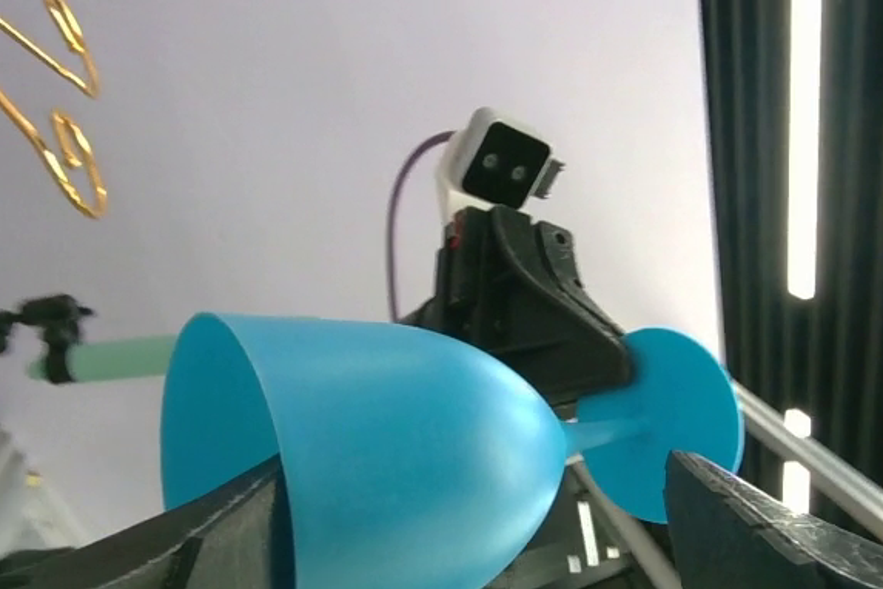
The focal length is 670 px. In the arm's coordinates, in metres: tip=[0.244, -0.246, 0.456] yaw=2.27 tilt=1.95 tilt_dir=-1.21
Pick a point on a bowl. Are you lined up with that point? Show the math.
Bowl: at (389, 463)
Going straight down, the gripper lands at: (487, 453)
Gap right in the image ≈ -0.003 m
Gap up in the image ≈ -0.012 m
Image right, in the arm's axes = (cos(yaw), sin(yaw)) = (cos(2.27), sin(2.27)) = (-0.644, 0.765)
Image up, in the arm's axes = (-sin(yaw), cos(yaw)) = (-0.765, -0.644)
Move = gap right * image right + gap up * image up = -0.003 * (-0.644, 0.765) + (-0.012) * (-0.765, -0.644) = (0.011, 0.005) m
Goal = tip + move = (0.244, -0.246) + (0.011, 0.005) = (0.255, -0.241) m
Length of the move = sqrt(0.011^2 + 0.005^2) = 0.012 m
Lined up (within 0.02 m)? 0.012 < 0.02, so yes
